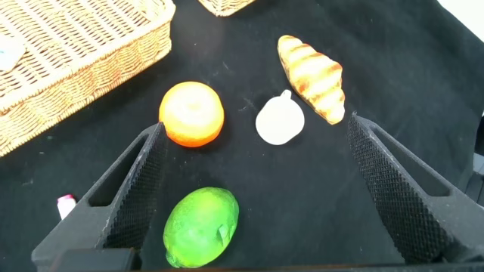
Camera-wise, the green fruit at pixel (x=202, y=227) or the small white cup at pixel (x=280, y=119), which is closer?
The green fruit.
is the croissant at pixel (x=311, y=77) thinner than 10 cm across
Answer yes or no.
Yes.
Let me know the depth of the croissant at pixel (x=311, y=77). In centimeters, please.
34 cm.
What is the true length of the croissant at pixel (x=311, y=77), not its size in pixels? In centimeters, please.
14 cm.
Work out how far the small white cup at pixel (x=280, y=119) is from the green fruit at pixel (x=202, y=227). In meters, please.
0.16 m.
